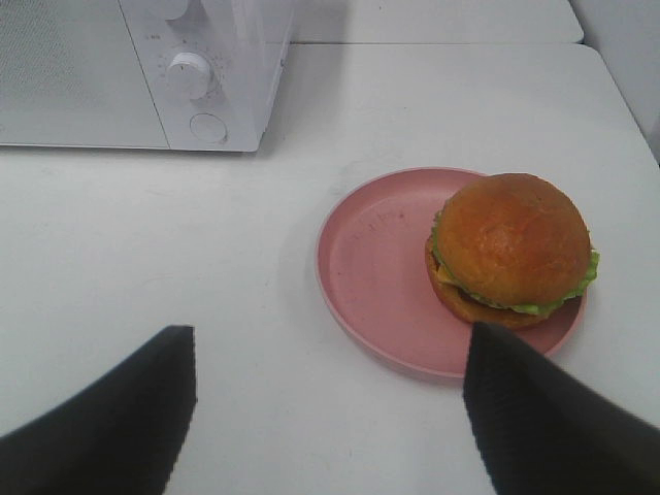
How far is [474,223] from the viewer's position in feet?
1.137

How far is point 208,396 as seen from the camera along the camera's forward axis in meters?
0.375

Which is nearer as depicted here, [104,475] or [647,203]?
[104,475]

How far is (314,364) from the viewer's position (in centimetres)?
38.8

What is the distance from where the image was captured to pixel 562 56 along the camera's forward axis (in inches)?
26.14

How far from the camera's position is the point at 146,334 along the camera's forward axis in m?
0.411

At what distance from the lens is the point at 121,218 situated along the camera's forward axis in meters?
0.497

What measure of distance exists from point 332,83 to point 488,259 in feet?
1.230

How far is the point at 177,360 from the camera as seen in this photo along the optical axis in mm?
105

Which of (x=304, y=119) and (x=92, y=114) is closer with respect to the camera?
(x=92, y=114)

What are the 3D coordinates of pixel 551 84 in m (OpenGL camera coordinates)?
(0.265, 0.173, -0.623)

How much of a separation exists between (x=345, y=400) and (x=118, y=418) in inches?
12.09

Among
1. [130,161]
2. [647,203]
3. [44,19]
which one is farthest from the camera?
[130,161]

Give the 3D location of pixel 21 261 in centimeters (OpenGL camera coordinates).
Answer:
(-27.7, -3.0, -46.5)

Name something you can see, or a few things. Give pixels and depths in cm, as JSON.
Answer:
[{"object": "pink plate", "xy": [377, 269], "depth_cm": 44.0}, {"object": "burger", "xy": [510, 249], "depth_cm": 33.2}]

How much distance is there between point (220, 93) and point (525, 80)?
37.5 cm

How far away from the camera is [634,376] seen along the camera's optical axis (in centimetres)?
37.3

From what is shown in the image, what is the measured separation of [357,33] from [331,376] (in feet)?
1.657
